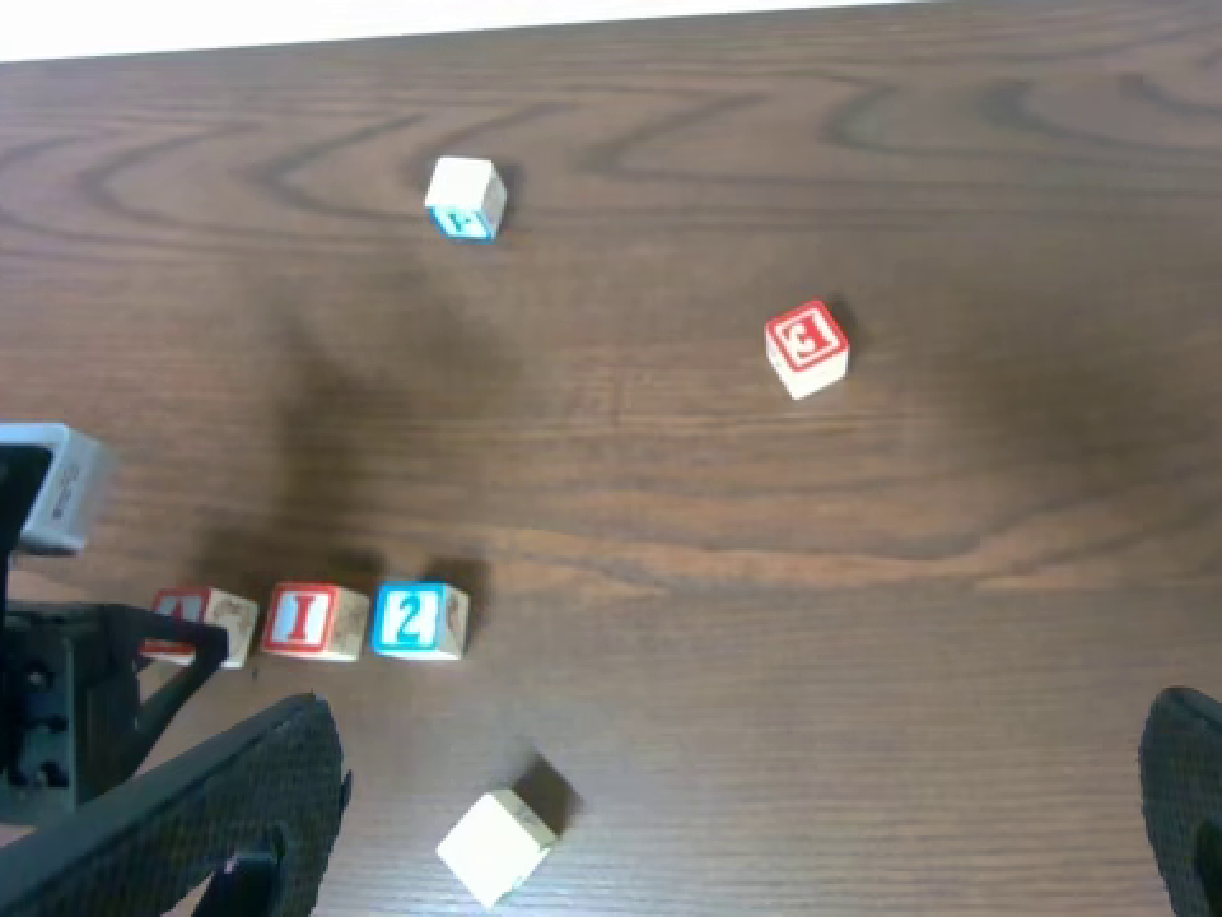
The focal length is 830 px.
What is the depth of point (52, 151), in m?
0.502
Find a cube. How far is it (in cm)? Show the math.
Pixel: (805, 345)
Edges: (788, 313), (826, 382)
Size in pixels = sqrt((826 - 788)^2 + (382 - 313)^2) = 79 px
Actual size ≈ 3.7 cm
Depth = focal length * actual size / size in pixels = 830 * 3.7 / 79 = 38.9 cm
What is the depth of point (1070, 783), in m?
0.341
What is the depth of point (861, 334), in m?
0.417
